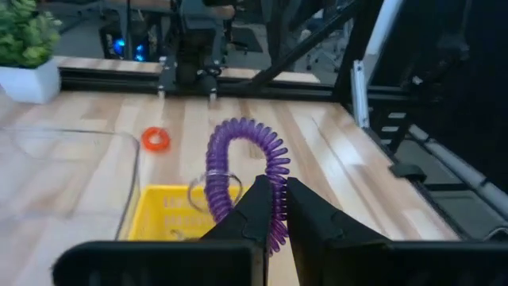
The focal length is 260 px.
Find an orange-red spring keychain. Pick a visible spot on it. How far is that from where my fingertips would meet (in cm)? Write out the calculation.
Where the fingertips would meet: pixel (279, 190), depth: about 11.0 cm
Orange-red spring keychain: pixel (154, 133), depth: about 42.8 cm
Ahead = object depth - fingertip depth = 42.8 - 11.0 = 31.8 cm
Right of the fingertips: about -17.9 cm
Down from the fingertips: about -3.9 cm
Total distance = sqrt(ahead^2 + right^2 + down^2) = sqrt(31.8^2 + (-17.9)^2 + (-3.9)^2) = 36.7 cm
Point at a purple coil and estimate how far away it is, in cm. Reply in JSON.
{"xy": [235, 129], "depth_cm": 11.2}
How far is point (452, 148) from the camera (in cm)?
205.2
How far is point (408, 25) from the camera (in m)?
2.447
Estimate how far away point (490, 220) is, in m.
1.634
